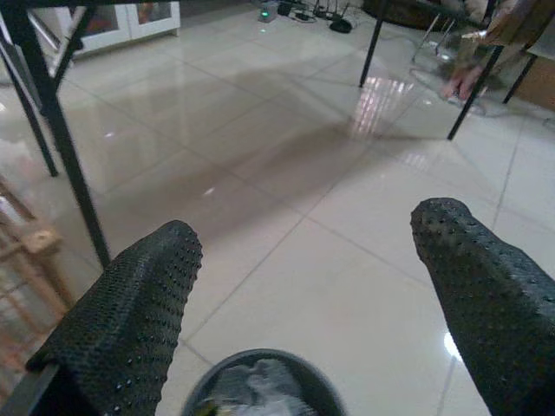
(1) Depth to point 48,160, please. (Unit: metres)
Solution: 1.047 metres
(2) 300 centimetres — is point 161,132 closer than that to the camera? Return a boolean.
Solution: true
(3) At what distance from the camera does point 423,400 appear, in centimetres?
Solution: 78.3 centimetres
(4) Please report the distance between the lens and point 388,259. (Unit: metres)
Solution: 1.060 metres
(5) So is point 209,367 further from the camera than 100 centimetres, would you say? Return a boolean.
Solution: false
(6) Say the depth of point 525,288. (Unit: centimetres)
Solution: 6.2 centimetres
